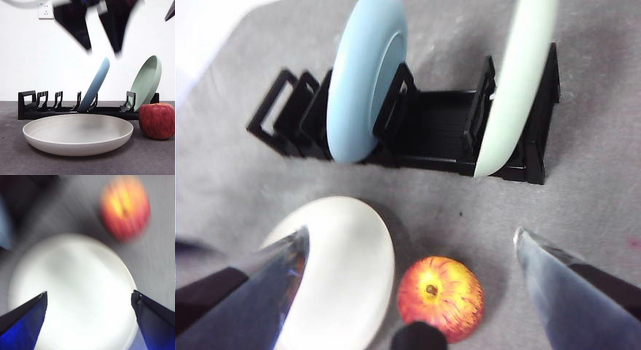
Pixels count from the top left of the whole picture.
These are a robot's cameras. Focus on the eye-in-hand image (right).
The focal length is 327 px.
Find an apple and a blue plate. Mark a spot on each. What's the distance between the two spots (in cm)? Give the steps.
Apple: pixel (441, 297), depth ≈ 26.5 cm
Blue plate: pixel (366, 76), depth ≈ 29.3 cm
Difference across the image ≈ 19.7 cm
Depth difference = 29.3 - 26.5 = 2.8 cm
Straight-line distance = √(difference across the image² + depth difference²) = √(19.7² + 2.8²) = 19.9 cm
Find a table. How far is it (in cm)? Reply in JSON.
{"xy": [590, 211], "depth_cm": 31.1}
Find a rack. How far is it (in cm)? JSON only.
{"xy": [437, 134], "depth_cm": 42.3}
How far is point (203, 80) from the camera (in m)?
0.798
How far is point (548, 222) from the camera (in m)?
0.322
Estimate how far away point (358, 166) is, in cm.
45.8
